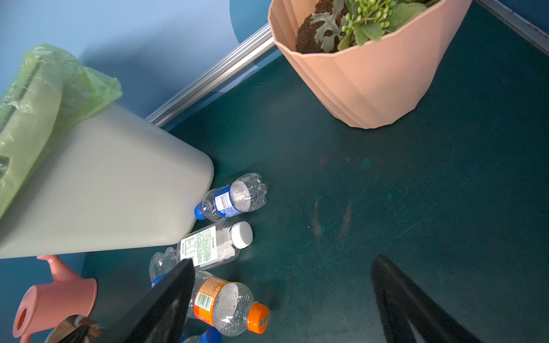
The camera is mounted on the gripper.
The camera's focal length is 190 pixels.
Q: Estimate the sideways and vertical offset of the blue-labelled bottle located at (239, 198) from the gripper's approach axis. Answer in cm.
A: Shift 6.1 cm left and 11.8 cm down.
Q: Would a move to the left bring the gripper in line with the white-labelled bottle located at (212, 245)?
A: Yes
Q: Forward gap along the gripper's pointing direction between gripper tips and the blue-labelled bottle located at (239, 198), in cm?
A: 20.3 cm in the pointing direction.
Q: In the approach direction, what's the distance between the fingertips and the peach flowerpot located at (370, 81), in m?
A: Roughly 0.141 m.
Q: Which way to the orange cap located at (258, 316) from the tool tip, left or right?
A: Left for the orange cap located at (258, 316).
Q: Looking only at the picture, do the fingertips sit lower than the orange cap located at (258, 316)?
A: No.
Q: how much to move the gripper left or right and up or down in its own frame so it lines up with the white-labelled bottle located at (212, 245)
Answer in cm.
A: Go 11.1 cm left and 19.6 cm down.
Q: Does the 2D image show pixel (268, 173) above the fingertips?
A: Yes.
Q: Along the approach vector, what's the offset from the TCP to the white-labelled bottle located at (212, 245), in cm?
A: About 17.8 cm, forward only.
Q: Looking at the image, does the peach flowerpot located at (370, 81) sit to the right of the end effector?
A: Yes
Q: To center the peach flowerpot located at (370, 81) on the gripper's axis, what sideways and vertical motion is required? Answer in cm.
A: Go 9.6 cm right and 6.5 cm up.
